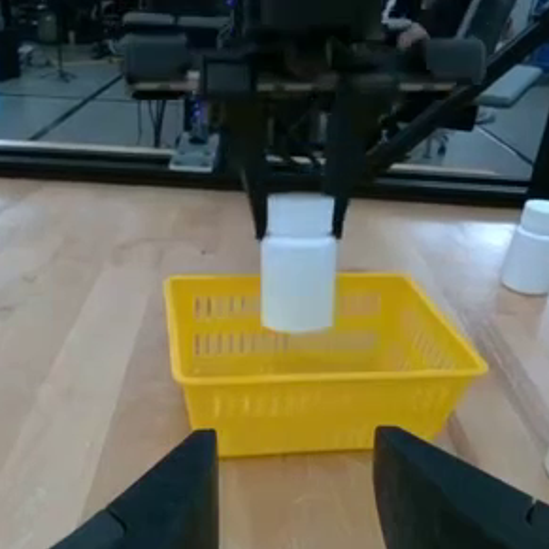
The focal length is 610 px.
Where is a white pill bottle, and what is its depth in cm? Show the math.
Position in the image: (299, 278)
Endpoints: (299, 193), (299, 331)
Apparent size = 331 - 193 = 138 px
Actual size: about 7.4 cm
Distance = focal length * actual size / apparent size = 610 * 7.4 / 138 = 32.7 cm
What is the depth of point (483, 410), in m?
0.370
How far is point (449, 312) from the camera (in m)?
0.478
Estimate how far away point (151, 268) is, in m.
0.517
